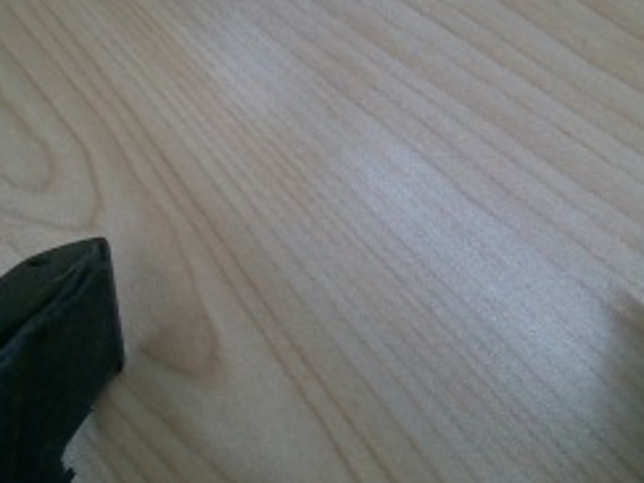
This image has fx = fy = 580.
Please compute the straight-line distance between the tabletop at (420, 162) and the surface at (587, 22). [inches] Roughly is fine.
Around 2 in

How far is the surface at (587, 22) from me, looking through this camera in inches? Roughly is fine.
Around 5 in

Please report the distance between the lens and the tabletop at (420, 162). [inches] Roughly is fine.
Around 4 in

